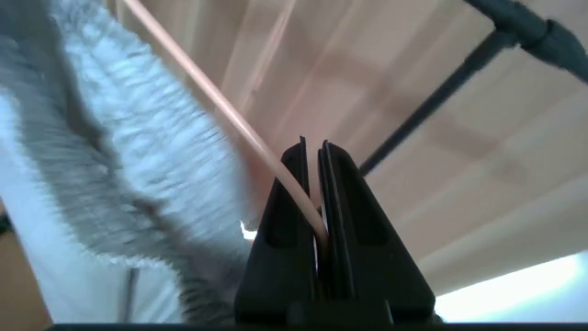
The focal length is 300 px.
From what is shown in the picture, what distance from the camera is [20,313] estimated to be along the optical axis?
779 millimetres

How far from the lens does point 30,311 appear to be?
0.79m
